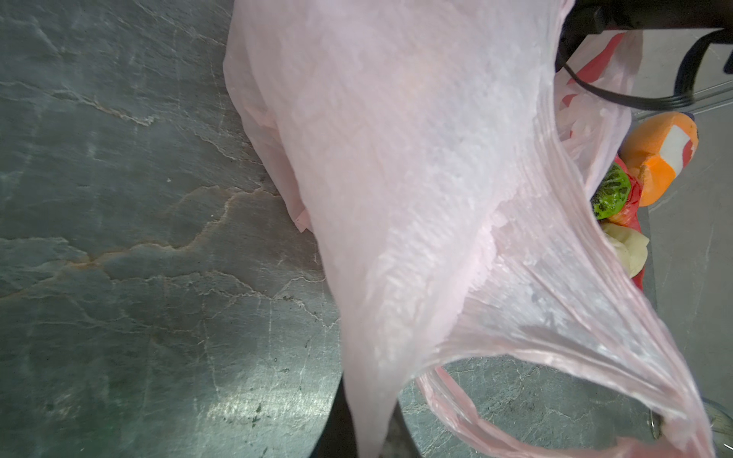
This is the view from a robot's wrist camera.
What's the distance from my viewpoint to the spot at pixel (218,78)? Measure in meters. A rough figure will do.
0.15

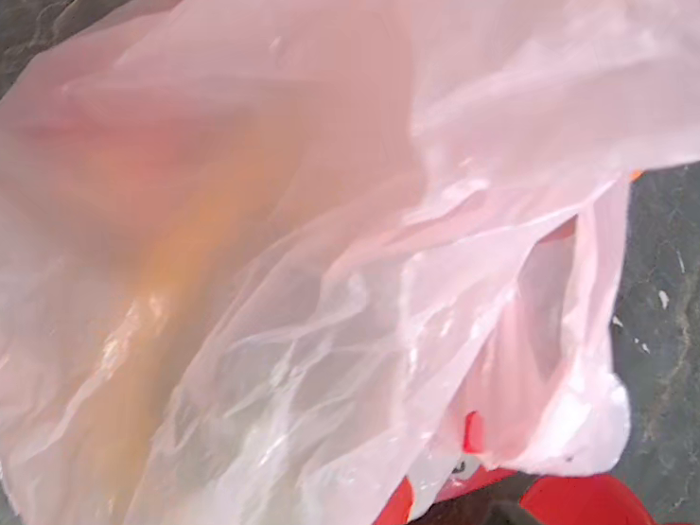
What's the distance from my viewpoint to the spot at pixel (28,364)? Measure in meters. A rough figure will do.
0.19

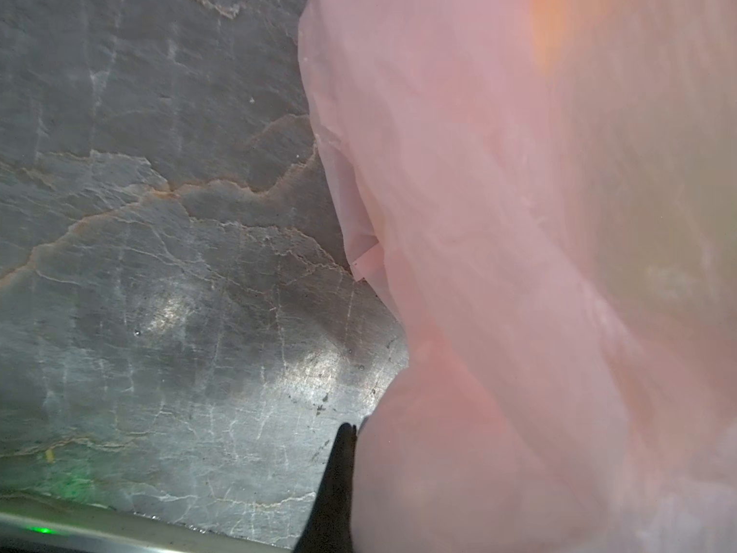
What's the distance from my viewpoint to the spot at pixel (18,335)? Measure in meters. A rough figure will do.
0.12

